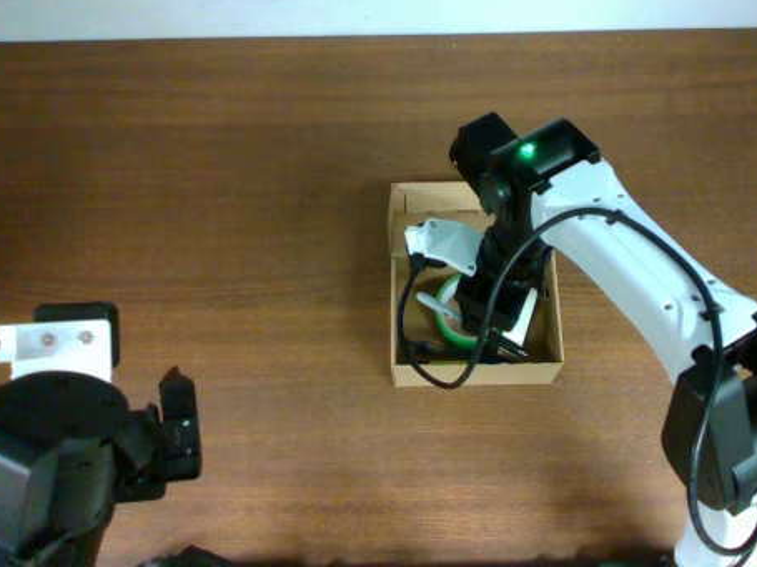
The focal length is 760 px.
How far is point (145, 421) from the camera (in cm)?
45.9
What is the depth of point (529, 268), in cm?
68.7
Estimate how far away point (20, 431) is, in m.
0.323
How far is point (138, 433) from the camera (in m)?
0.461
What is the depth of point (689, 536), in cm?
63.9
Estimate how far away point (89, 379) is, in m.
0.374
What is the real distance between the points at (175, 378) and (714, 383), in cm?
34.4
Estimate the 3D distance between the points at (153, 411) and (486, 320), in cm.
39.2
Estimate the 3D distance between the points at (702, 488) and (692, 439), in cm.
4.7
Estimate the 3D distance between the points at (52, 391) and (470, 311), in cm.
47.6
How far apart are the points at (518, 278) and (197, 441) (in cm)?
32.5
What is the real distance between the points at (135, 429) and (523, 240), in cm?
34.8
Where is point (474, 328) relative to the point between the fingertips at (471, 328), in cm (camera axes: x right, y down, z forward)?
0.3, -0.1, -1.3
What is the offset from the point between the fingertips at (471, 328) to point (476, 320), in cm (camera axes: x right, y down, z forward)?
0.5, -0.9, -0.9
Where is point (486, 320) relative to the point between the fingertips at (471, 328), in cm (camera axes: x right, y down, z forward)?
1.4, -1.1, -2.8
